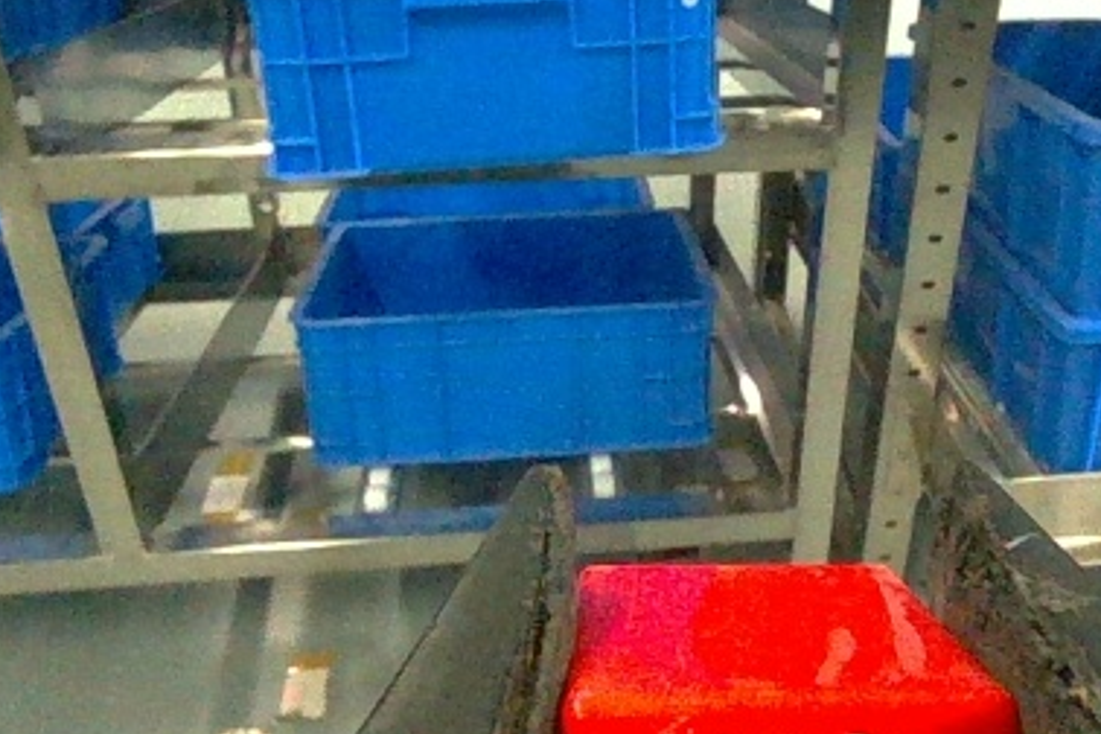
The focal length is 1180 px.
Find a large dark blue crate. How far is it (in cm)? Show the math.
Location: (450, 13)
Opposite edges: (253, 28), (716, 1)
Size in the image = sqrt((716 - 253)**2 + (28 - 1)**2) = 464 px
True size ~ 30.2 cm
Distance = focal length * true size / size in the image = 1180 * 30.2 / 464 = 76.8 cm
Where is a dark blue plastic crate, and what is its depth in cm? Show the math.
Location: (517, 333)
Opposite edges: (302, 347), (709, 328)
Size in the image = sqrt((709 - 302)**2 + (347 - 328)**2) = 407 px
True size ~ 39.9 cm
Distance = focal length * true size / size in the image = 1180 * 39.9 / 407 = 115.7 cm
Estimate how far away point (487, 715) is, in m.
0.068
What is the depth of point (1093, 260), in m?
0.960
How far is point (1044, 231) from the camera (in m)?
1.017
